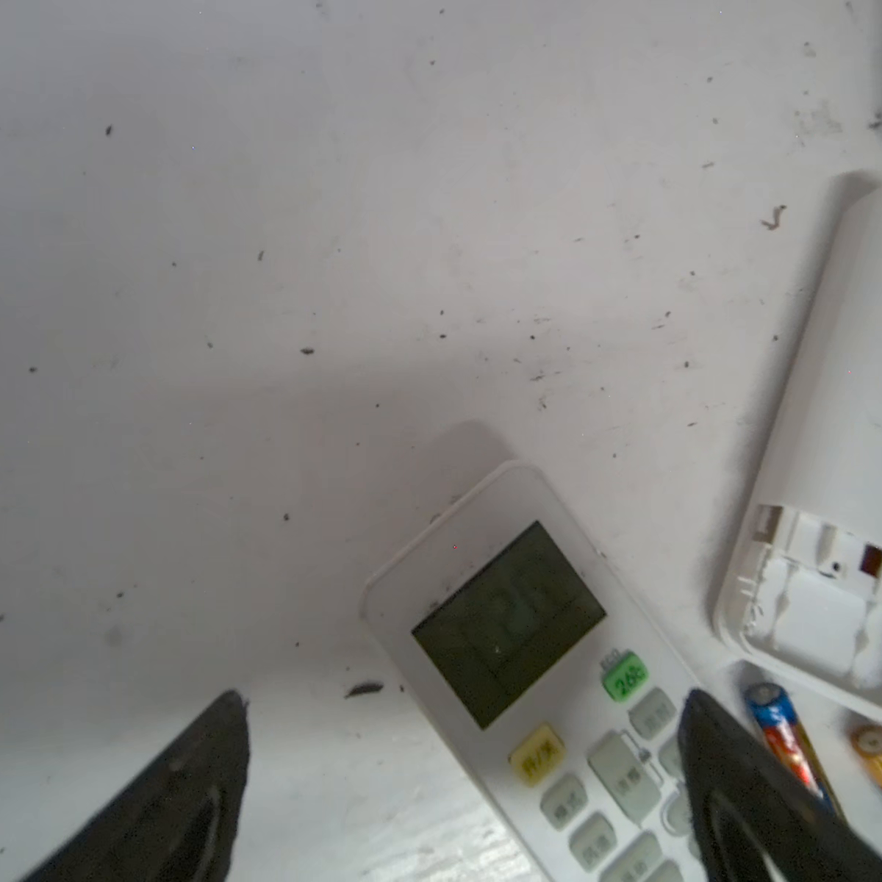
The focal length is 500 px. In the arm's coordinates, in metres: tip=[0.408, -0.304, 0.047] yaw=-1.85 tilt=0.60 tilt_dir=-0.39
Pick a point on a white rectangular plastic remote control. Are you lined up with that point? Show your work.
White rectangular plastic remote control: pixel (548, 681)
Going straight down, the gripper lands at: (449, 680)
Gap right in the picture: about 0.022 m
Gap up in the picture: about -0.001 m
Picture right, in the arm's axes = (cos(yaw), sin(yaw)) = (cos(-1.85), sin(-1.85)) = (-0.276, -0.961)
Picture up, in the arm's axes = (-sin(yaw), cos(yaw)) = (0.961, -0.276)
Move = gap right * picture right + gap up * picture up = 0.022 * (-0.276, -0.961) + (-0.001) * (0.961, -0.276) = (-0.007, -0.021) m
New position = tip + move = (0.408, -0.304) + (-0.007, -0.021) = (0.401, -0.325) m
Distance to move = sqrt((-0.007)^2 + (-0.021)^2) = 0.022 m
Lined up (within 0.02 m)? 0.022 >= 0.02, so no
